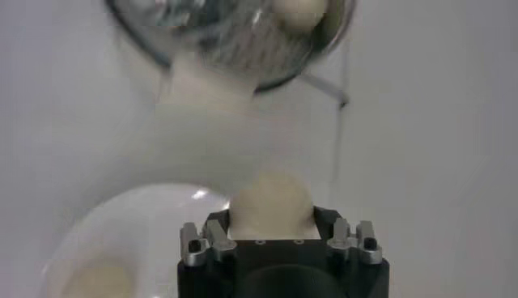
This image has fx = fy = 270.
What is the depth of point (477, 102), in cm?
78.5
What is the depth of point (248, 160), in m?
0.494
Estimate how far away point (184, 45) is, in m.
0.303
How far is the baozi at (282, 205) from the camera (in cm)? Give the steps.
Physical size ≈ 7.1 cm
Endpoints: (230, 205), (312, 205)
Size in the image = 312 − 230 = 82 px
Distance from the camera = focal length × physical size / size in the image = 270 × 7.1 / 82 = 23.4 cm
